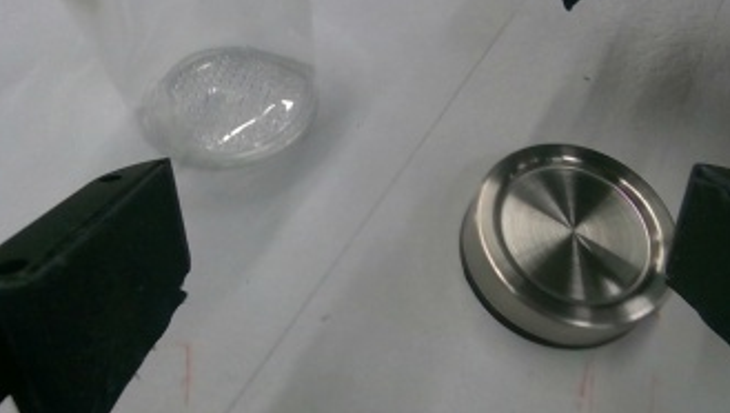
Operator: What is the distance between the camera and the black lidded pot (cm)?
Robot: I can't answer that: there isn't a black lidded pot in the photo.
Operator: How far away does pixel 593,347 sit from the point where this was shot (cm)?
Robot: Roughly 15.6 cm.
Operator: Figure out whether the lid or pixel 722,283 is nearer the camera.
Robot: It's pixel 722,283.
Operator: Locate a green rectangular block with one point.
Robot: I can't find the green rectangular block in this picture.
